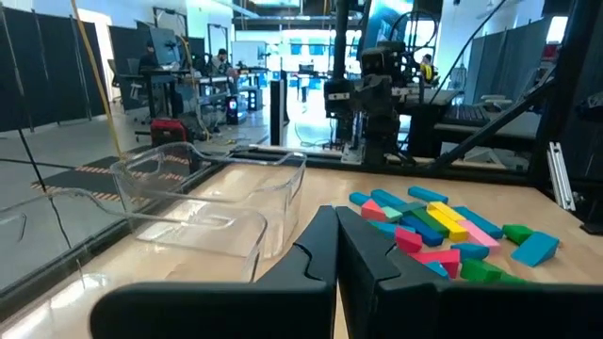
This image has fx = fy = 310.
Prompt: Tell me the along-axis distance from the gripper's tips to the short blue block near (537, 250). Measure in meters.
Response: approximately 0.252 meters

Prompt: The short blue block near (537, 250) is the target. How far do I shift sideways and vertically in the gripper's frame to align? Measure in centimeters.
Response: right by 30.4 centimeters, down by 18.1 centimeters

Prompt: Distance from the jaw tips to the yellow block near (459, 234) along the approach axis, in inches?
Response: approximately 11.6 inches

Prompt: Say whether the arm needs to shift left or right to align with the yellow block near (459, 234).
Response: right

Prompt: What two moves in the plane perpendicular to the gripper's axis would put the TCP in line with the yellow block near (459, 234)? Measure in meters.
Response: right by 0.217 meters, down by 0.182 meters

